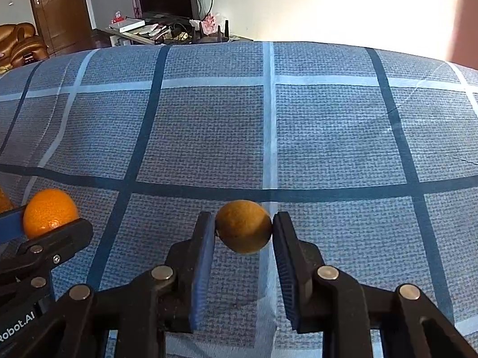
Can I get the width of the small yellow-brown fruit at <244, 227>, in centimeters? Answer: 2.6cm
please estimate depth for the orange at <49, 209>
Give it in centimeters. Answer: 13.1cm
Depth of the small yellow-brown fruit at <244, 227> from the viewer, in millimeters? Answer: 116mm
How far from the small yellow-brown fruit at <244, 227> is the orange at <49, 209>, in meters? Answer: 0.115m
